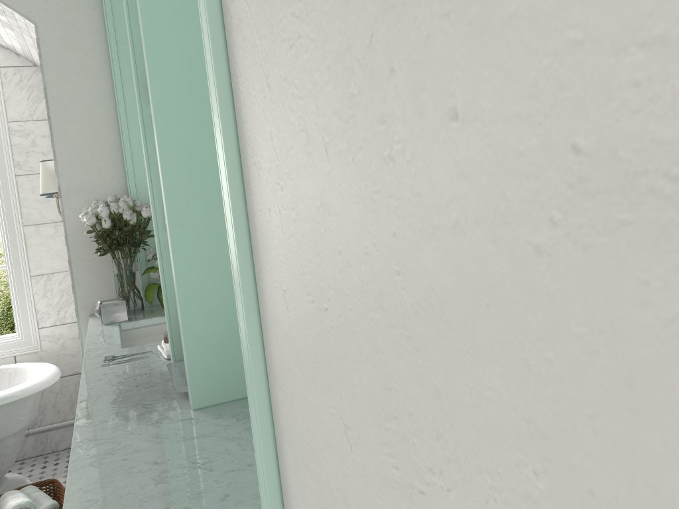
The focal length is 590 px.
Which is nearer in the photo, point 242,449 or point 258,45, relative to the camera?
point 258,45

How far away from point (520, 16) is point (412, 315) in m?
0.19

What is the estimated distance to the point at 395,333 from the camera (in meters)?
0.40

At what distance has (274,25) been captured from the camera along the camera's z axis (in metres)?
0.55

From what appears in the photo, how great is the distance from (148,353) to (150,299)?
111 cm

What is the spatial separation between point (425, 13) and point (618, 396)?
208 mm

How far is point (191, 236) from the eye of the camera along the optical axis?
153 cm

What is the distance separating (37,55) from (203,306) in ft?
10.4

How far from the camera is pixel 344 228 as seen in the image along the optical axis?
456mm

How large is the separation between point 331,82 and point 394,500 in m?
0.31

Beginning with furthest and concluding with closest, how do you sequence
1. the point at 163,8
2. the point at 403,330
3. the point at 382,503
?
the point at 163,8, the point at 382,503, the point at 403,330

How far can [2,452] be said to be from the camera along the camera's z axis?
136 inches

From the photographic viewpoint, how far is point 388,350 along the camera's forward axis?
41 cm

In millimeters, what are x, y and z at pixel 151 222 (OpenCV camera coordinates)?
(-1070, -42, 3343)

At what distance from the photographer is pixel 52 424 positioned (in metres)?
4.31

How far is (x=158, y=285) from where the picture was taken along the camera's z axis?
323cm

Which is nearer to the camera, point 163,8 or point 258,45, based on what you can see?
point 258,45

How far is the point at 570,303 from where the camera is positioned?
0.79 ft

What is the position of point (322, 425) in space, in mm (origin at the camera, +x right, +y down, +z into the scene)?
(-17, 192, 574)

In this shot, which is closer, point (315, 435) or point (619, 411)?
point (619, 411)

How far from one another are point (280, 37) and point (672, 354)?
0.44 metres

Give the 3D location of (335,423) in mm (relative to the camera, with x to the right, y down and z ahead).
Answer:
(-3, 176, 535)

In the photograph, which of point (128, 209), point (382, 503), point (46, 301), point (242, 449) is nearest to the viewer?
point (382, 503)
